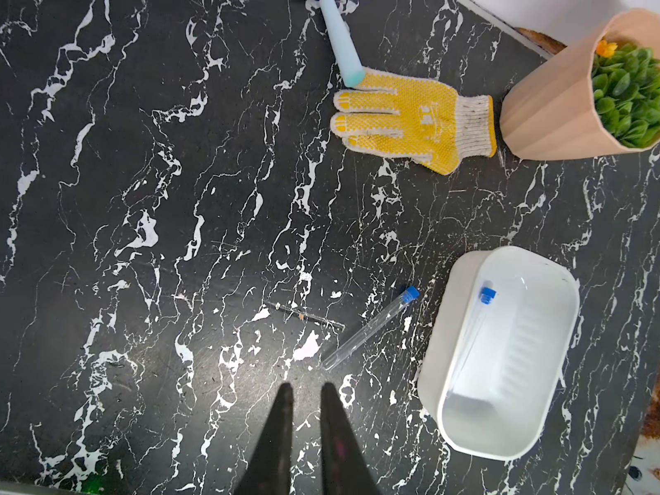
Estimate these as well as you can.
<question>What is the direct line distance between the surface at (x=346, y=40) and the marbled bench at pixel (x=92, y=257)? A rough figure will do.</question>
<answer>368 mm</answer>
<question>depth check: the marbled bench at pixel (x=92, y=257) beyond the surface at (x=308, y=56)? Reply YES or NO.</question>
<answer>NO</answer>
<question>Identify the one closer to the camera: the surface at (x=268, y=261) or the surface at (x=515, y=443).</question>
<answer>the surface at (x=268, y=261)</answer>
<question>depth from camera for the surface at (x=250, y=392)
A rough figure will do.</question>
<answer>344 mm</answer>
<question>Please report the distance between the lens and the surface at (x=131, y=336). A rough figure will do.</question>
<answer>300 mm</answer>
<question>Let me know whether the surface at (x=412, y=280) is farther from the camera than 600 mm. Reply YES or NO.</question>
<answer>NO</answer>
